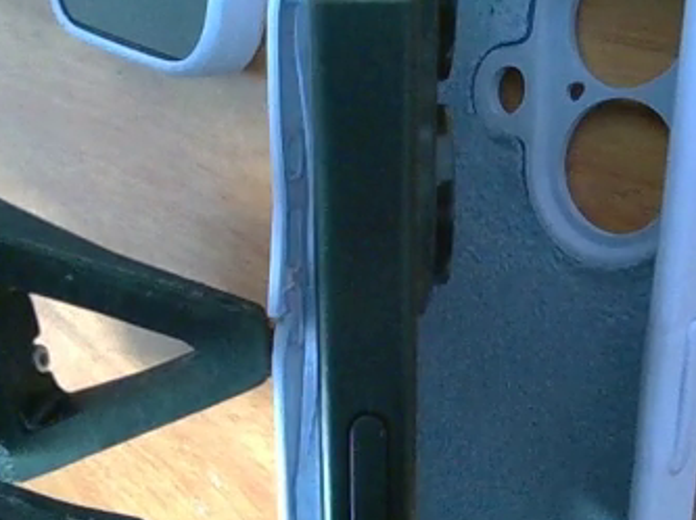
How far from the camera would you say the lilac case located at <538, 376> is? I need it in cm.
11.0 centimetres
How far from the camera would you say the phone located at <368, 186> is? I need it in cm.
6.1 centimetres
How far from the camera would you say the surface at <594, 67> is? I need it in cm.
10.4 centimetres
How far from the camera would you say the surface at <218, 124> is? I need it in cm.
17.0 centimetres
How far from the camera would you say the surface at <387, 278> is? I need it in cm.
6.2 centimetres
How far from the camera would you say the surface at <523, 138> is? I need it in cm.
10.7 centimetres
